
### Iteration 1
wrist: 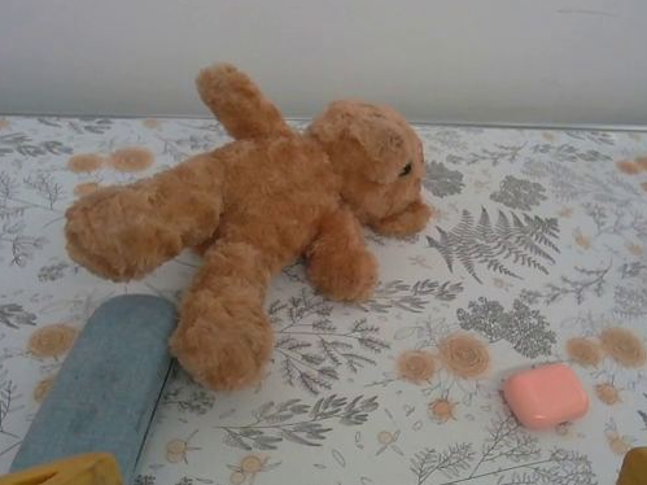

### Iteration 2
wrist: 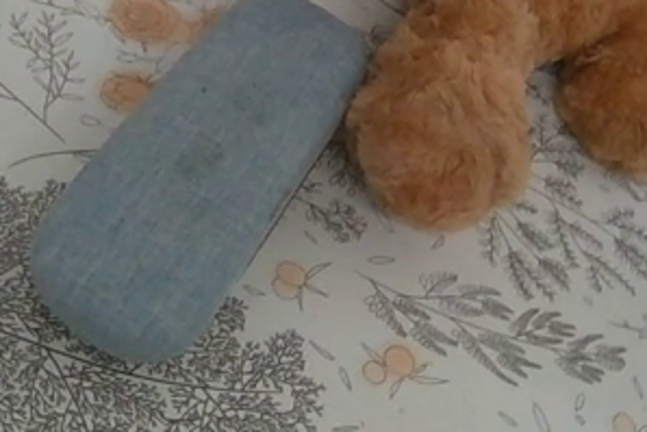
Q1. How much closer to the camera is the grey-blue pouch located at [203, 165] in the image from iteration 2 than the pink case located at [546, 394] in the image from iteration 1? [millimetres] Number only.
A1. 90

